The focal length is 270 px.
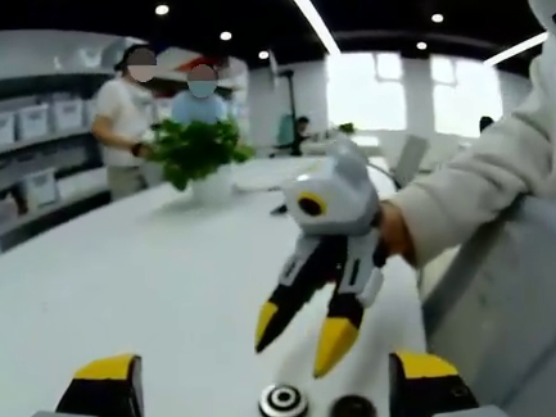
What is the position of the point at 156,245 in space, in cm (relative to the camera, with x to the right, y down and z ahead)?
(-28.5, 8.4, 59.3)

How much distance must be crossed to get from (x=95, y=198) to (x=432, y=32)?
5247 mm

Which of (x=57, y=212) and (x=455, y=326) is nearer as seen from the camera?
(x=455, y=326)

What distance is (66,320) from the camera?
0.311 m

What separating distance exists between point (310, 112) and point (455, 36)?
3121 millimetres

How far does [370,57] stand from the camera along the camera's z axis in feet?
13.827

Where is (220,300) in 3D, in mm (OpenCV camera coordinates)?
(-83, 133, 374)

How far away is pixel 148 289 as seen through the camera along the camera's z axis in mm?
409

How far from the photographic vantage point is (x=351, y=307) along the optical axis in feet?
0.649

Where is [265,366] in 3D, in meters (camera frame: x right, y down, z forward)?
(-0.012, 0.165, 0.253)

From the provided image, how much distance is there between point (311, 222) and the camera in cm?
25.0

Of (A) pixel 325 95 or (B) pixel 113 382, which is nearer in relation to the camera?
(B) pixel 113 382

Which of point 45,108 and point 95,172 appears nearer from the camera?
point 45,108

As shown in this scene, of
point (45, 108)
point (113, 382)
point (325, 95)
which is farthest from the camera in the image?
point (325, 95)

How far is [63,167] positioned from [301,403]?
2845 millimetres

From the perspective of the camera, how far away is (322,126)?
16.093 ft

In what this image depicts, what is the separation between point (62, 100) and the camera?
73.07 inches

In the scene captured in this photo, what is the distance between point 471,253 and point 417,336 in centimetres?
12.5

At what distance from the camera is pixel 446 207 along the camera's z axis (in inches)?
10.17

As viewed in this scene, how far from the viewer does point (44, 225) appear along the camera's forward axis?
1809 millimetres

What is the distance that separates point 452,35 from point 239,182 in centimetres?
456.9

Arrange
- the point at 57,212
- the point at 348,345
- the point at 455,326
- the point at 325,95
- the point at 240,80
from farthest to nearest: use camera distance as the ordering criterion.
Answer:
the point at 325,95 > the point at 240,80 > the point at 57,212 > the point at 455,326 > the point at 348,345

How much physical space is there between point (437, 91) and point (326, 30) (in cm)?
220.7
